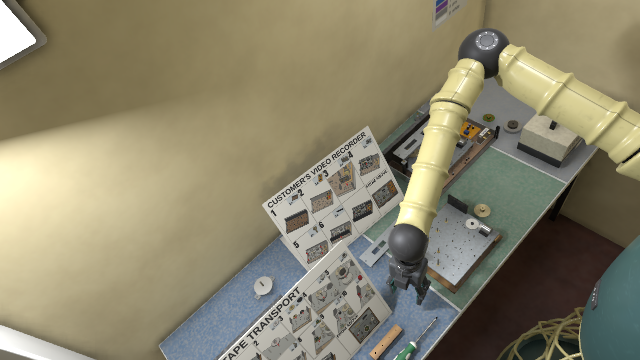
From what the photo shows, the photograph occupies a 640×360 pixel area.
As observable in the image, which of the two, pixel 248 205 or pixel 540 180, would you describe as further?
pixel 540 180

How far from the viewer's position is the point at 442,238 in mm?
1218

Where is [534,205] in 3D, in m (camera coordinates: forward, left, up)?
(1.257, -0.688, -0.082)

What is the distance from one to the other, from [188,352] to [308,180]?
25.36 inches

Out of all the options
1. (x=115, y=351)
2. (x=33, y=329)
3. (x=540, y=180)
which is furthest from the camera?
(x=540, y=180)

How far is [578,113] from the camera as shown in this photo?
2.646 ft

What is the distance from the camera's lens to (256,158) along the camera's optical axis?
3.690 feet

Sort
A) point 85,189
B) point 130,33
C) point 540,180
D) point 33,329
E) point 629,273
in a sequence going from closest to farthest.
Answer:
point 629,273, point 130,33, point 85,189, point 33,329, point 540,180

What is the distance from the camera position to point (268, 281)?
49.93 inches

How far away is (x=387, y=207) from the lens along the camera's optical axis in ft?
4.40

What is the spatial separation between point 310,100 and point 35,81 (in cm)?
67.3

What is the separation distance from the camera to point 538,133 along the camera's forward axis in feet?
4.21

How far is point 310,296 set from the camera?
100.1 centimetres

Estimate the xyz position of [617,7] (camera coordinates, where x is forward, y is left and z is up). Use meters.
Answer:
(1.242, -0.943, 0.547)

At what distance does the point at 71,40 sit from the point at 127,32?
9.4cm

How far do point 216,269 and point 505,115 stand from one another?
1.20m

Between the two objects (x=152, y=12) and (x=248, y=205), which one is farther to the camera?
(x=248, y=205)

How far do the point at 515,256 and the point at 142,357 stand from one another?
5.598 feet

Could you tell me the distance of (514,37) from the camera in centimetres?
157.5

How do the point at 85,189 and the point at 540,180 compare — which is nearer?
the point at 85,189

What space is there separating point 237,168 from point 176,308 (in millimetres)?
498

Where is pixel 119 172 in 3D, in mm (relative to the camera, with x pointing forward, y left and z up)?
(856, 438, 16)

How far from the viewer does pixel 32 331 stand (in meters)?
0.91
